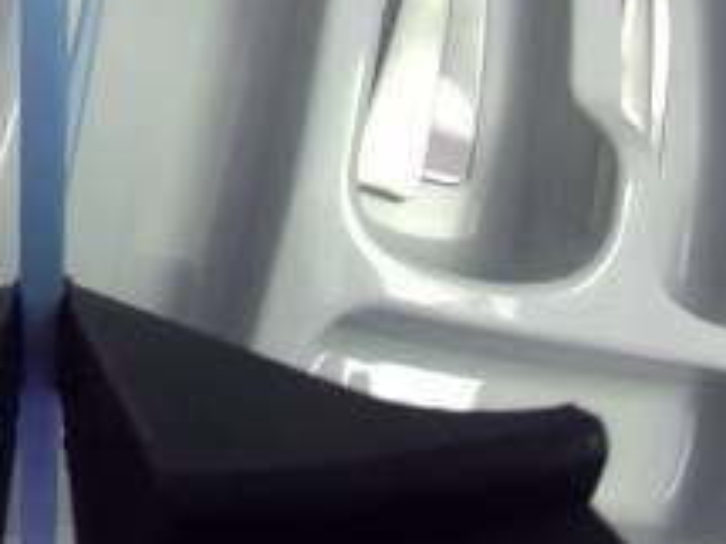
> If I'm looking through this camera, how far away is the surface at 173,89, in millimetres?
172 millimetres from the camera.
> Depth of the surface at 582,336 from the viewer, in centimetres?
About 14.6 centimetres from the camera.
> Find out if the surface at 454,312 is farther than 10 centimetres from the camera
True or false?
True
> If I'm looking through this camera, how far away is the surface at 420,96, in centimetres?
Close to 18.2 centimetres.
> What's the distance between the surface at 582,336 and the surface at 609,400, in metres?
Around 0.046 metres.
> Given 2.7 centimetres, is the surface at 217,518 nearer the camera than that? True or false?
False
